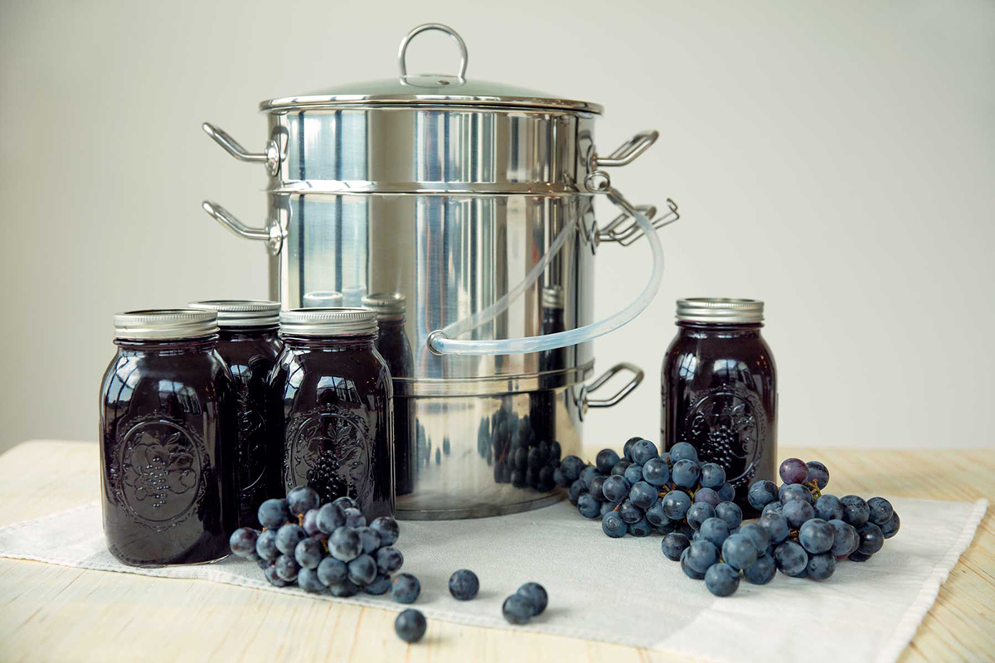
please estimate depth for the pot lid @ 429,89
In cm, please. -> Around 118.0 cm.
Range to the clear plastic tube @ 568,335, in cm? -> Around 118.1 cm.
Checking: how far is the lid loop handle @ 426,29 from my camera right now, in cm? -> Around 118.2 cm.
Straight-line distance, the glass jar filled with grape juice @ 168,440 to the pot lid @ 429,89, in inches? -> Around 14.0 in.
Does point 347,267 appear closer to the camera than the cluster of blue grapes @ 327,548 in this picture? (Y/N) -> N.
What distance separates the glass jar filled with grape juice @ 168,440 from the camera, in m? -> Around 1.029 m.
